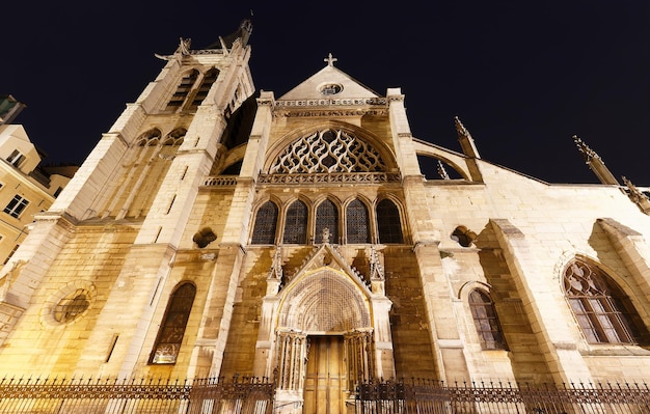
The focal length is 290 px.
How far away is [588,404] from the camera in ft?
23.7

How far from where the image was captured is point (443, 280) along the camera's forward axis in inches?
355

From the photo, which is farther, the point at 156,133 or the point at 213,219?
the point at 156,133

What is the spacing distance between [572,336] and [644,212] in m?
6.56

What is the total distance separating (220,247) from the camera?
10.1 metres

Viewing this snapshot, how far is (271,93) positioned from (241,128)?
3.84 m

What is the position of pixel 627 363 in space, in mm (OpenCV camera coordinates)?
(8521, 4414, 8297)

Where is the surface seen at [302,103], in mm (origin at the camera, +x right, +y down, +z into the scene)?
(-1227, -5709, 16203)

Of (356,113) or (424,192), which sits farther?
(356,113)

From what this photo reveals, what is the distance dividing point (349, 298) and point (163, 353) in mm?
6008

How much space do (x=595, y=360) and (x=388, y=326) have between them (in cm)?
593

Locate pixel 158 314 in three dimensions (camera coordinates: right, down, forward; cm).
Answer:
(-542, 352, 959)

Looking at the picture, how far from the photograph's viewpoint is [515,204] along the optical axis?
11695 millimetres

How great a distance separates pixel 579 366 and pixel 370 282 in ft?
18.9

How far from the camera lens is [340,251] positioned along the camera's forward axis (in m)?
10.6

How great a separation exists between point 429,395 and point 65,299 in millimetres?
12170

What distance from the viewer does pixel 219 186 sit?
1295 centimetres

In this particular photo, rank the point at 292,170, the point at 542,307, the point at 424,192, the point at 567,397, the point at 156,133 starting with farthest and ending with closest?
the point at 156,133, the point at 292,170, the point at 424,192, the point at 542,307, the point at 567,397

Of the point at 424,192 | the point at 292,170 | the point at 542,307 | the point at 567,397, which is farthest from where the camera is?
the point at 292,170

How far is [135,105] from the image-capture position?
55.6 ft

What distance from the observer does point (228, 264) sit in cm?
975

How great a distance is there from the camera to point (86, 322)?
9789 millimetres

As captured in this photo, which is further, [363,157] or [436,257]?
[363,157]
